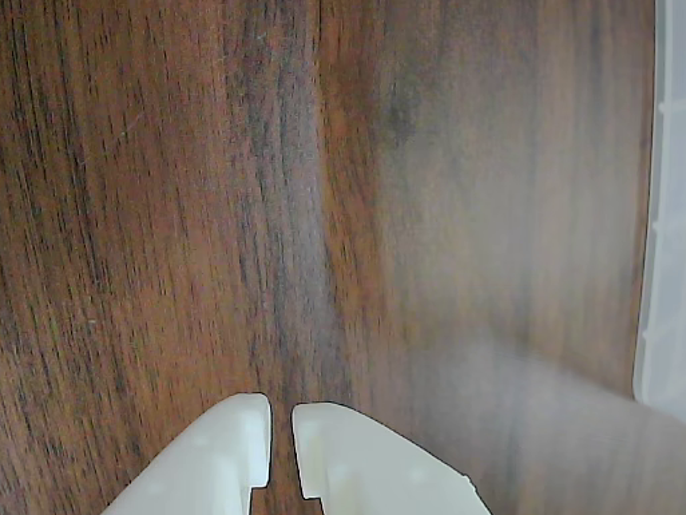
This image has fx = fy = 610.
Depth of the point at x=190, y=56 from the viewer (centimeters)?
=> It's about 9.6 cm away.
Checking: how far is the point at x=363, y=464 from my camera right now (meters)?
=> Roughly 0.087 m.
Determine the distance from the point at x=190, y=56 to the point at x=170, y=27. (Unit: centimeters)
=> Roughly 0.6 cm.
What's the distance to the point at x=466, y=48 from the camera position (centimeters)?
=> Depth: 13.4 cm.
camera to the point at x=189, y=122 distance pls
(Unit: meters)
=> 0.100 m.
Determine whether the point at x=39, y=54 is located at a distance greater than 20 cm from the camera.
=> no
